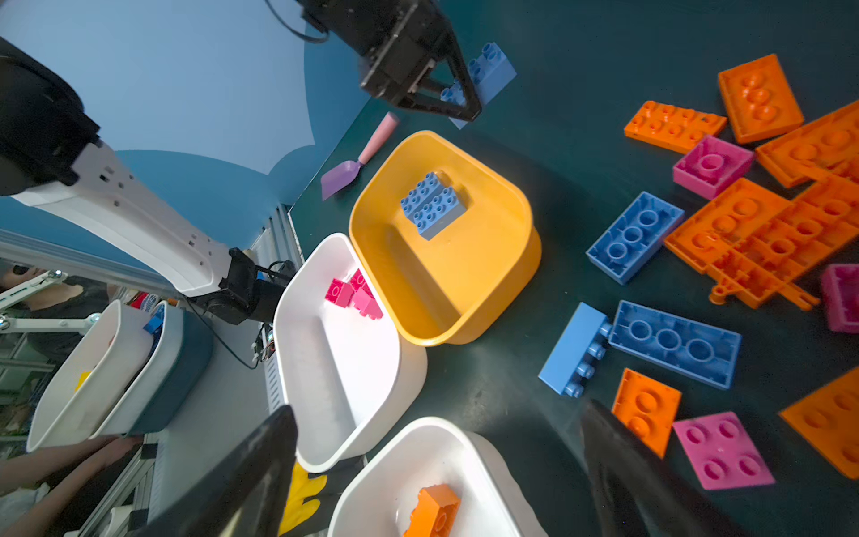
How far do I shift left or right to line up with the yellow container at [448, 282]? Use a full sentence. Relative to the jaws, the side-to-side position of the yellow container is 0.024 metres to the right.
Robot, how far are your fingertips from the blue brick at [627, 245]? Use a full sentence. Measured from the fingertips, the blue brick at [627, 245] is 0.219 metres away.
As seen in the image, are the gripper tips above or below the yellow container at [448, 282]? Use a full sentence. The gripper tips appear below the yellow container at [448, 282] in the image.
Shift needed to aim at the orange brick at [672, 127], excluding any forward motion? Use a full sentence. To line the gripper up with the orange brick at [672, 127], it should move 0.209 metres to the right and 0.057 metres up.
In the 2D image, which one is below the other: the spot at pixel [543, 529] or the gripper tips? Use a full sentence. In the 2D image, the spot at pixel [543, 529] is below the gripper tips.
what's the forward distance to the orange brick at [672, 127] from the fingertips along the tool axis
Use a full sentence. Only counting the approach direction, the orange brick at [672, 127] is forward of the fingertip plane by 0.208 metres.
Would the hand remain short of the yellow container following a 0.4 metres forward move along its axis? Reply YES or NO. NO.
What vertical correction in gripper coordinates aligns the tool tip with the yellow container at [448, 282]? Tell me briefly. Move 0.103 metres down.
